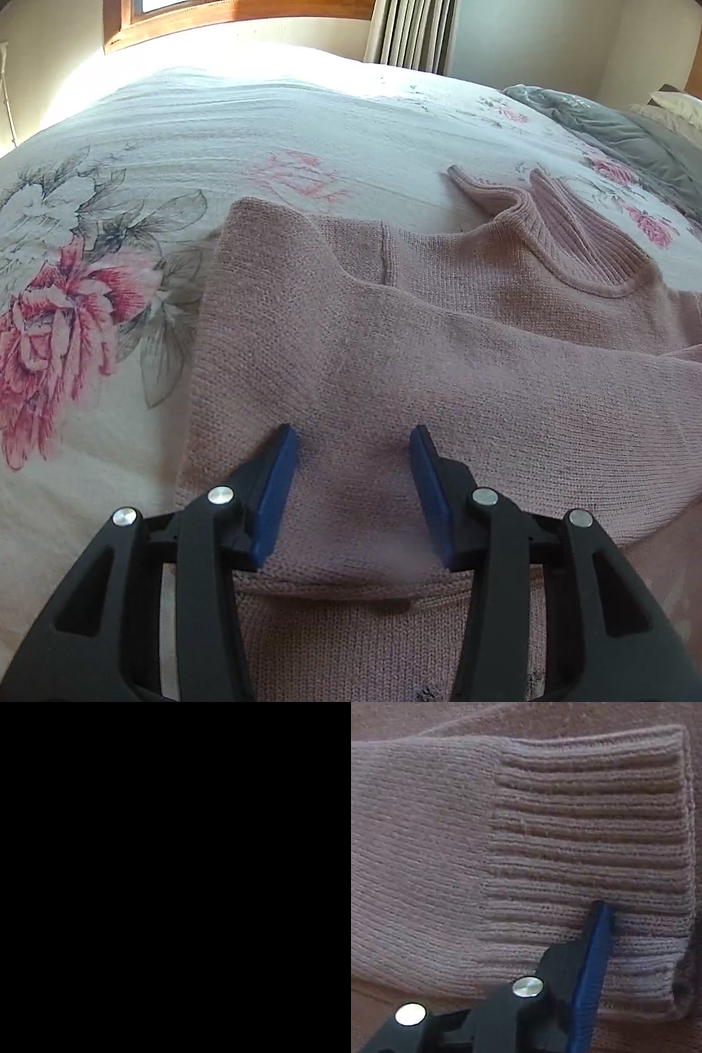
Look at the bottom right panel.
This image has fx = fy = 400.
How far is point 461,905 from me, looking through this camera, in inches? 5.7 in
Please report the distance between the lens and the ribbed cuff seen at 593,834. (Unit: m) 0.118 m
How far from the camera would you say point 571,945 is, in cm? 10.0 cm
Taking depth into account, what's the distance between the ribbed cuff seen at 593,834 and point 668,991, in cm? 5.1 cm
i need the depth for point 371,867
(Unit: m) 0.166 m
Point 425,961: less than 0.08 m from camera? no
